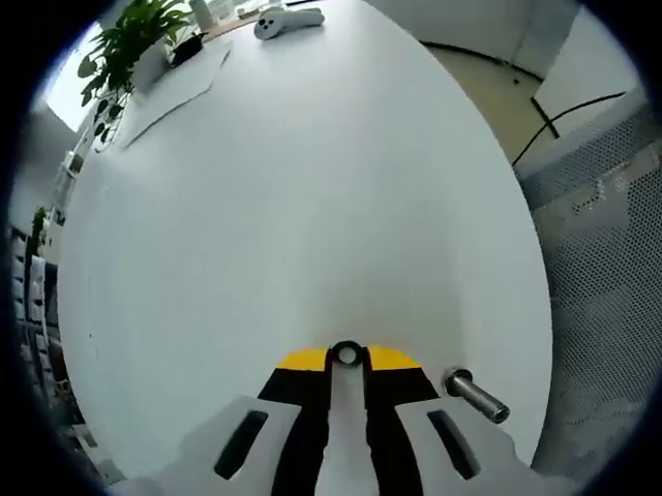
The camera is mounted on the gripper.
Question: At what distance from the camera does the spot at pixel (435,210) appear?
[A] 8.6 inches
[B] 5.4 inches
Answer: [B] 5.4 inches

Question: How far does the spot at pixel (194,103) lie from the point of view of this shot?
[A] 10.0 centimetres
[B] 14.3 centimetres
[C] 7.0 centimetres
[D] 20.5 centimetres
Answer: [D] 20.5 centimetres

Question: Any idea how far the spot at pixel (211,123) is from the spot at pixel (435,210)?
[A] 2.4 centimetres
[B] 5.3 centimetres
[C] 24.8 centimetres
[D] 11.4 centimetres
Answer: [C] 24.8 centimetres

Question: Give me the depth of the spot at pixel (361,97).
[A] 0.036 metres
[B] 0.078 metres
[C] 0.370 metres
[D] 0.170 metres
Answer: [D] 0.170 metres

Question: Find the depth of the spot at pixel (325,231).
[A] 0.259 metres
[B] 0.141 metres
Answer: [B] 0.141 metres

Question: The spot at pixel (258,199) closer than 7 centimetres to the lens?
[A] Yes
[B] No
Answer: [B] No

